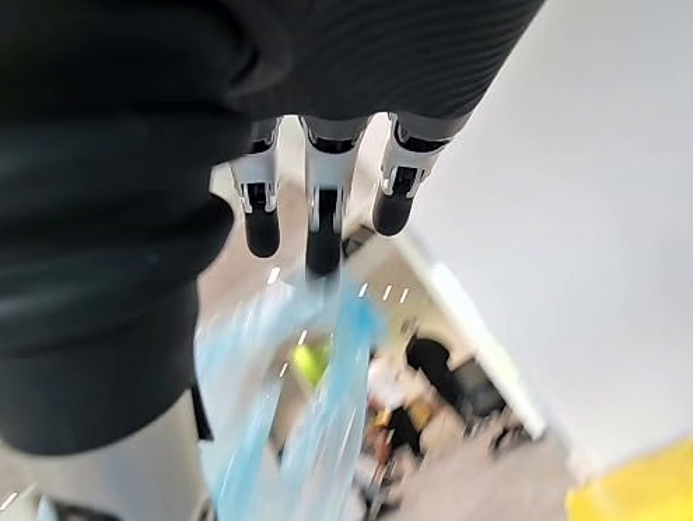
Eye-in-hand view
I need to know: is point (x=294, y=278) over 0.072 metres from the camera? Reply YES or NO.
YES
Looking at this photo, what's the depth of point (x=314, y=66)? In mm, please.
64 millimetres
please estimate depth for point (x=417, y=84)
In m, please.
0.071 metres
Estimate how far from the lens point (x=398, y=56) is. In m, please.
0.064 metres
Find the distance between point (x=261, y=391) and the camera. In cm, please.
16.1 centimetres
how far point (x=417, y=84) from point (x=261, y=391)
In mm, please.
128 millimetres
